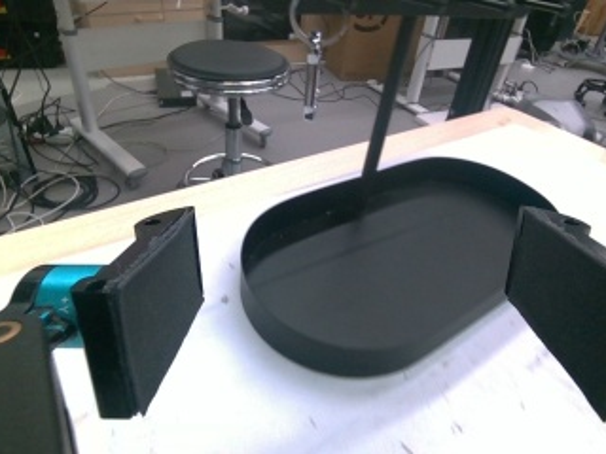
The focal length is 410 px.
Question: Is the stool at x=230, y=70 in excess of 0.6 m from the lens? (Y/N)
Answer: Y

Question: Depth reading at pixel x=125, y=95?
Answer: 2.02 m

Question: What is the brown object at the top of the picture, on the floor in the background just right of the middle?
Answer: It is a cardboard box.

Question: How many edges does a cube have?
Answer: Twelve edges

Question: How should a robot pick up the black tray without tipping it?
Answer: Grip it firmly and keep it level.

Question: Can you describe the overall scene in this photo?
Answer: A gripper with two black padded fingers is held over a white tabletop with a light wooden edge, where a black oval tray stands. Behind the table is a cluttered workspace with a round stool, metal table legs, a cardboard box and cables strewn across a grey floor.

